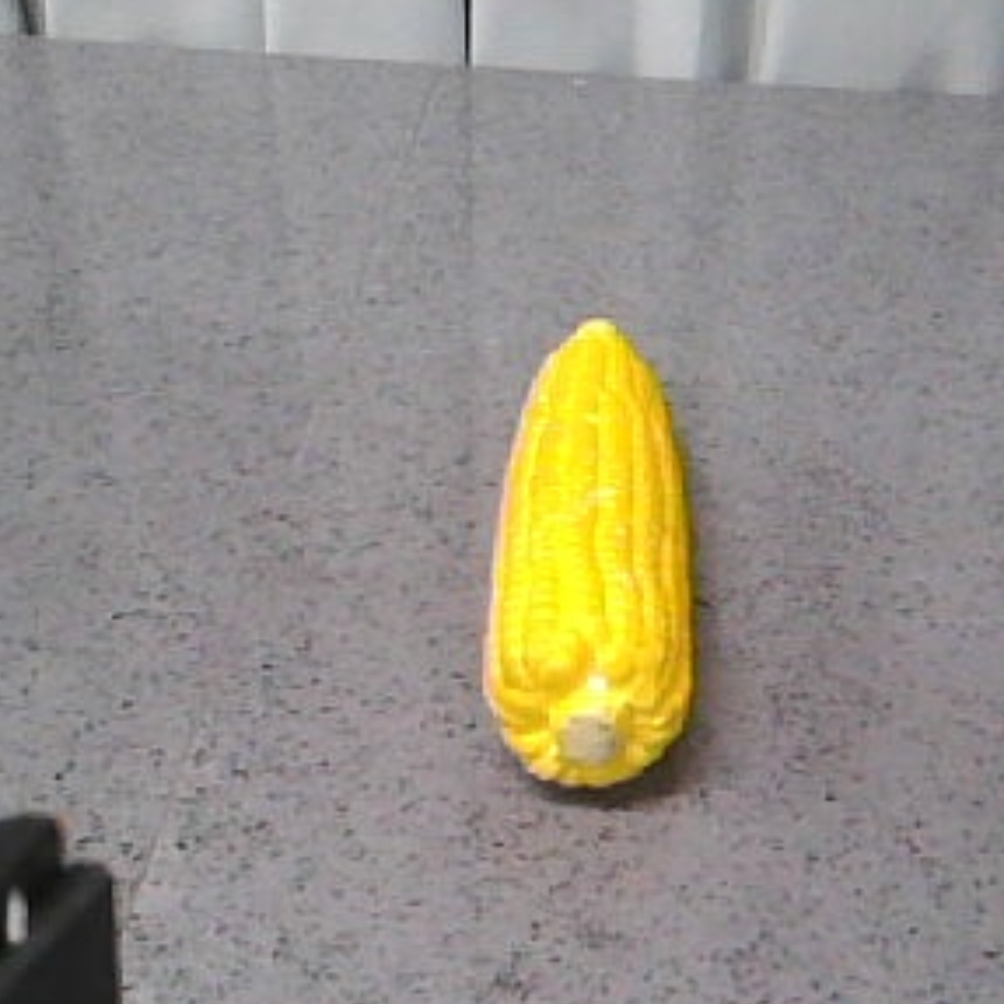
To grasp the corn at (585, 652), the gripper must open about 1.9 inches.
